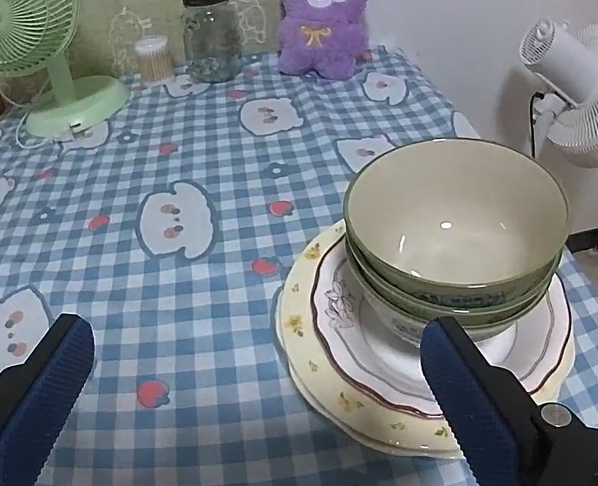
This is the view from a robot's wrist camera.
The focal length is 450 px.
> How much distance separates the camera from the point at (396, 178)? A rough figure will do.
272 millimeters
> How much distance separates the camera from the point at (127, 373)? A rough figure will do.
304 millimeters
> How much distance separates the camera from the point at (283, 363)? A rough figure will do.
311 millimeters
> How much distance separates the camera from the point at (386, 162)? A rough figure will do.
272 millimeters
